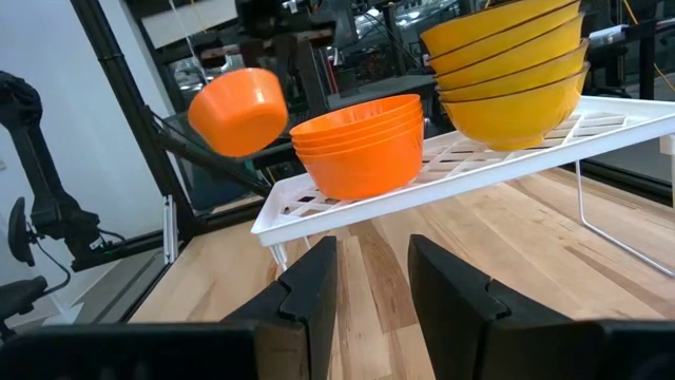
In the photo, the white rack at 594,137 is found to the right of the gripper.
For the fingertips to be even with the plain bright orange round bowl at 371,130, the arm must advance 16.4 cm.
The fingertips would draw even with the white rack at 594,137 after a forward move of 16.0 cm.
